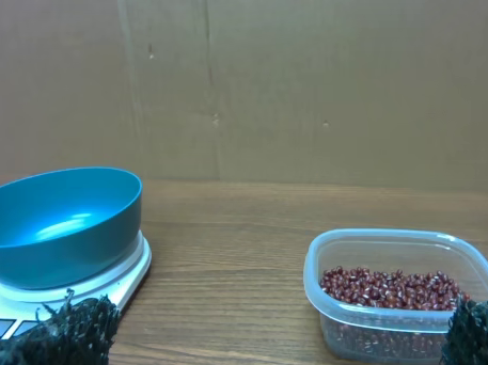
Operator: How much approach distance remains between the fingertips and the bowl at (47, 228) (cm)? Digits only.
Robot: 27.2
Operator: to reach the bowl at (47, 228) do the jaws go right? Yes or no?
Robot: no
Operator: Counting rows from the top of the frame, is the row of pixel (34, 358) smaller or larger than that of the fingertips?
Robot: larger
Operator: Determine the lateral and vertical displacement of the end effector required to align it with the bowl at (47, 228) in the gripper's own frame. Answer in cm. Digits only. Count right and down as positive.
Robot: [-27.9, 13.6]
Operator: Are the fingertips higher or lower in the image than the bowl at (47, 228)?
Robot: lower
